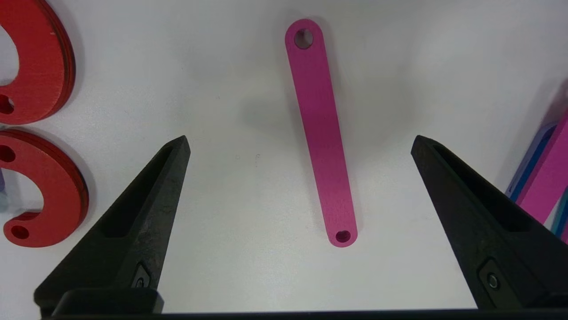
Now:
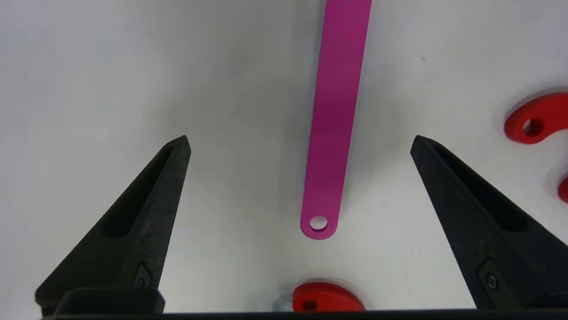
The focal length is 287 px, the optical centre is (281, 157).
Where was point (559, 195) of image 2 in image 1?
out of view
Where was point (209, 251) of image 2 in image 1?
out of view
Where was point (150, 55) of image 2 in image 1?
out of view
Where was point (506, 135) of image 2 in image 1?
out of view
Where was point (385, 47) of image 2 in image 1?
out of view
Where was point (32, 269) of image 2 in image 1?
out of view
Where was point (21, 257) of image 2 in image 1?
out of view
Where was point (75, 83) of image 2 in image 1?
out of view
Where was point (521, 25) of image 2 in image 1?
out of view
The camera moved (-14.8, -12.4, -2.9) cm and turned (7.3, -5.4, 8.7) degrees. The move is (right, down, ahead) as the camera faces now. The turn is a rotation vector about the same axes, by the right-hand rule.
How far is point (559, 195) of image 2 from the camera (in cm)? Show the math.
Same point in image 1: out of view, so can't triangulate
Depth by eye ≈ 15.7 cm
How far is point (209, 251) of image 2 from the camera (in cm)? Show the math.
Same point in image 1: out of view, so can't triangulate
Depth by eye ≈ 17.3 cm
